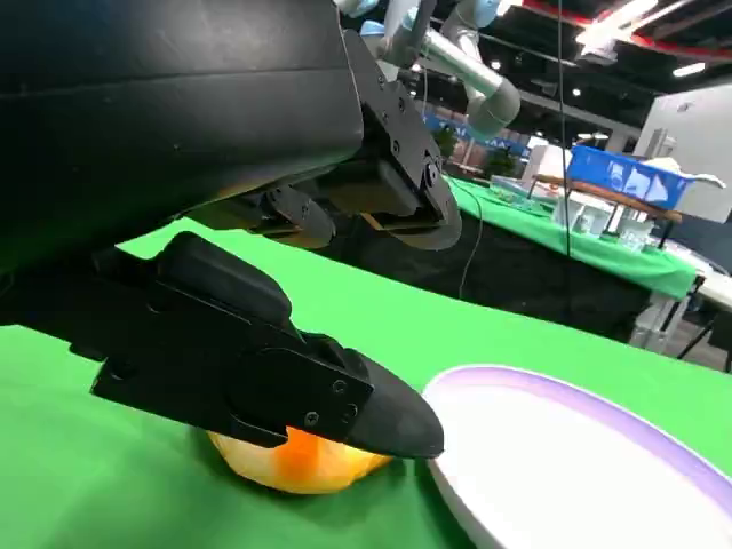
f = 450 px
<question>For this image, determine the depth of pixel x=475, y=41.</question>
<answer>159.8 cm</answer>
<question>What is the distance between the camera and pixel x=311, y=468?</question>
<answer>17.1 cm</answer>
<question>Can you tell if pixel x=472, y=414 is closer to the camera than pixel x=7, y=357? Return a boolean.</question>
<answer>false</answer>
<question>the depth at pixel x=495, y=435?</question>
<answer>27.0 cm</answer>
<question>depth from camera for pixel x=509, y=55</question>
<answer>568.9 cm</answer>
